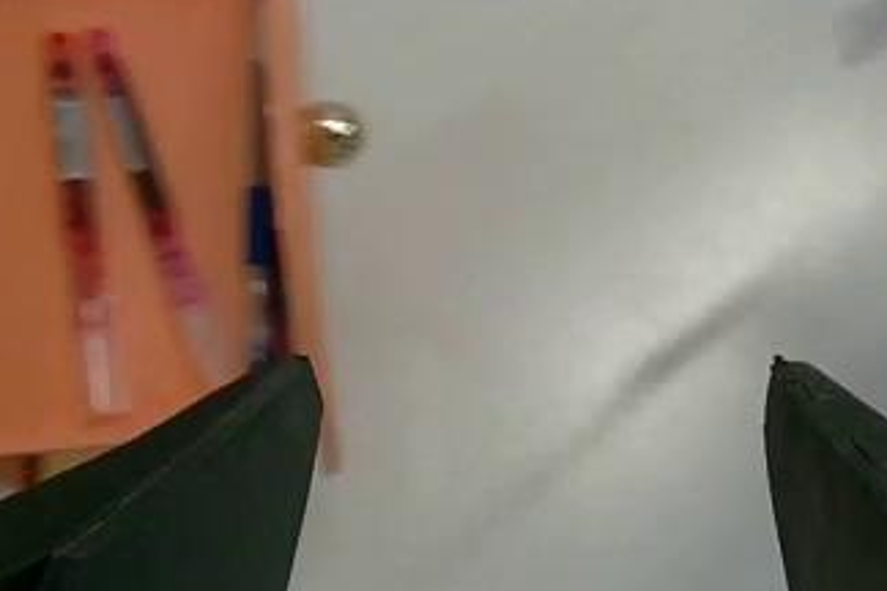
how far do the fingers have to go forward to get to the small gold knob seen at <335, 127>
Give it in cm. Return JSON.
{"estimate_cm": 18.1}
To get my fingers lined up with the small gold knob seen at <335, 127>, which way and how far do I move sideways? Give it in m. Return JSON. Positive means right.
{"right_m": -0.073}
